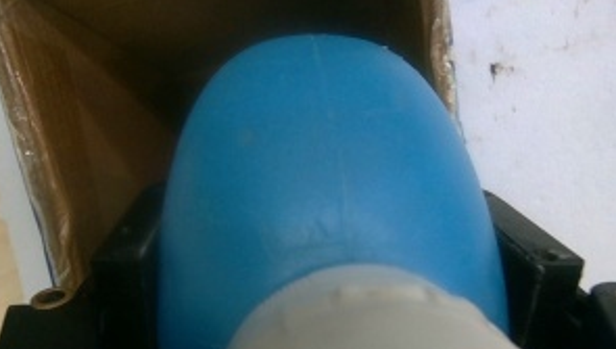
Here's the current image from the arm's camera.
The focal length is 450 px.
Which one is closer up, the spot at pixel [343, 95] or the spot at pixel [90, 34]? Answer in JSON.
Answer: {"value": "spot at pixel [343, 95]"}
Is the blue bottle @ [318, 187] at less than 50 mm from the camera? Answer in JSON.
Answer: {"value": false}
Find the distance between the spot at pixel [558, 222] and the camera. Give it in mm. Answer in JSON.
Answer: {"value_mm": 270}
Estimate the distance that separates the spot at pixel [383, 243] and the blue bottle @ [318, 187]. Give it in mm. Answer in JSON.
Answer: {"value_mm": 13}
